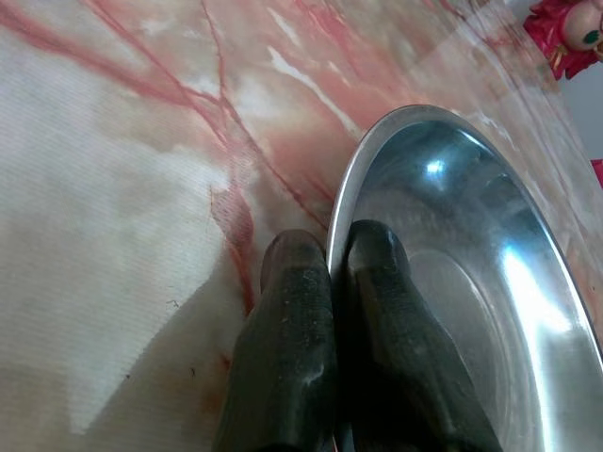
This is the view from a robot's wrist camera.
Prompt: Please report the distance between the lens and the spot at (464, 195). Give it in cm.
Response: Approximately 19.1 centimeters.

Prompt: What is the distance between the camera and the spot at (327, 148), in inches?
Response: It's 6.8 inches away.

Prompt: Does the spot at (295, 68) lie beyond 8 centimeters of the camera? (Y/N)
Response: Y

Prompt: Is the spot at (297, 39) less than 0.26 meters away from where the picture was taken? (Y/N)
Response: Y

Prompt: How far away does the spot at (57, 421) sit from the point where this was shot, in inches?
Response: The camera is 3.0 inches from the spot at (57, 421).

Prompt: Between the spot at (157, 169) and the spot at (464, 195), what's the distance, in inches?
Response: Around 5.8 inches, point to point.

